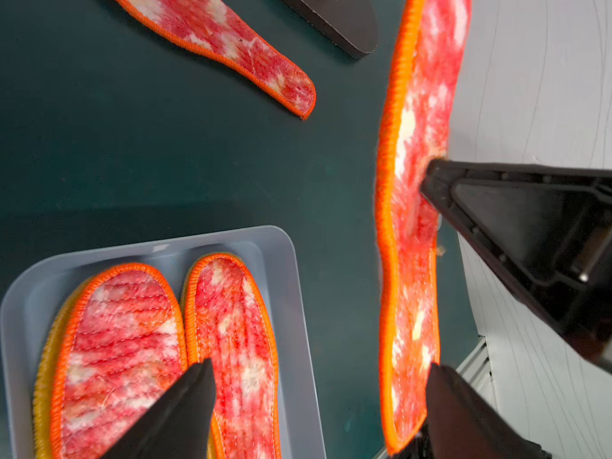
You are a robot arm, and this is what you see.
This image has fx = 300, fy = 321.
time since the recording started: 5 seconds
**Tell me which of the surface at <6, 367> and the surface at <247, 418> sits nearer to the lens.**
surface at <6, 367>

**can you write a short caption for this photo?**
red and white patterned insoles with orange stitched edges around a grey bin.

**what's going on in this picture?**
a black gripper on the right is holding up a red and white mottled insole with orange edging, with more like it in a grey bin and on a dark green table.

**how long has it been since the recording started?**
it's been 5 seconds since the recording started.

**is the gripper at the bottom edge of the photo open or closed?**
open, fingers spread apart

